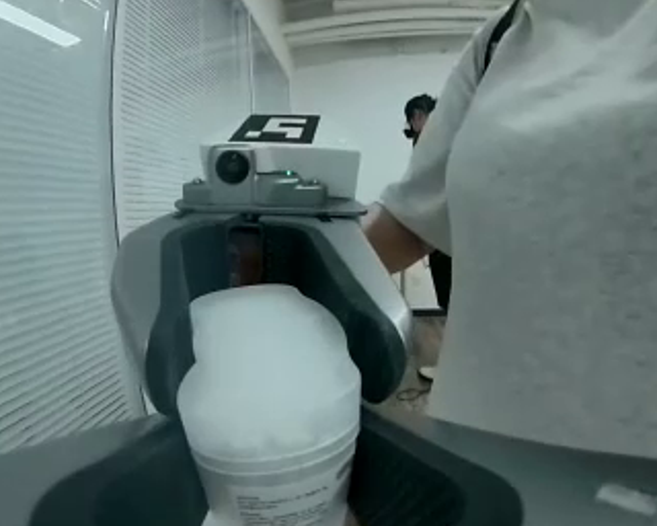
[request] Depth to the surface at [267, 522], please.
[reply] Somewhere near 67 millimetres.
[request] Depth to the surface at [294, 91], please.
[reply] Somewhere near 2912 millimetres.
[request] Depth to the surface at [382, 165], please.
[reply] Somewhere near 3025 millimetres.
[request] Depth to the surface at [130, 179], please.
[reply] Somewhere near 674 millimetres.
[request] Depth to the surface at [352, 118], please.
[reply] Somewhere near 2987 millimetres.
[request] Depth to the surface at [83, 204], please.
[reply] Somewhere near 532 millimetres.
